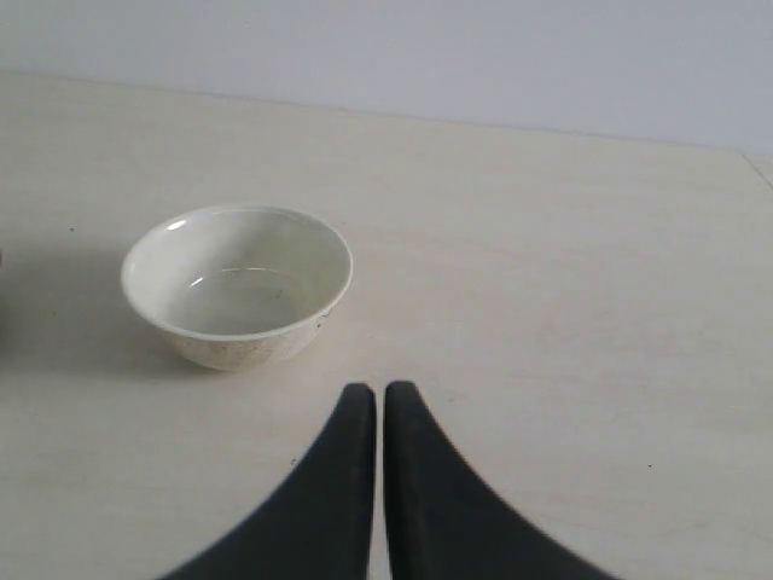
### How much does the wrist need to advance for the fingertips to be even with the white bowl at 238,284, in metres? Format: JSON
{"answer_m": 0.269}

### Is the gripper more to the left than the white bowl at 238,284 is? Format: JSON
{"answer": false}

